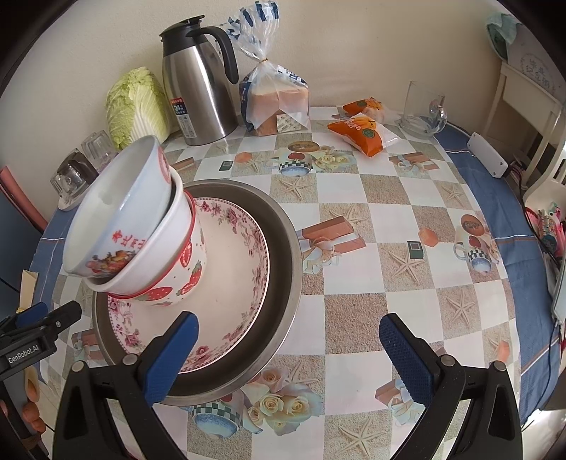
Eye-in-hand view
I need to know: is the bagged loaf at 276,99 nearer the camera than the spot at pixel 342,289 is? Write 1 for yes and 0 for no.
=> 0
I need to know: is the cabbage at 136,103 nearer the camera than the steel basin at 283,255 is? Write 1 for yes and 0 for no.
=> 0
I need to know: is the strawberry bowl at 184,272 nearer the camera than the plain white bowl at 173,226 is? Write 1 for yes and 0 for no.
=> 0
I need to know: is the steel thermos jug at 200,85 nearer the camera than the pink floral plate at 234,280 is? Write 1 for yes and 0 for no.
=> 0
I need to know: is the spot at pixel 153,159 nearer the camera than the spot at pixel 448,138 is? Write 1 for yes and 0 for no.
=> 1
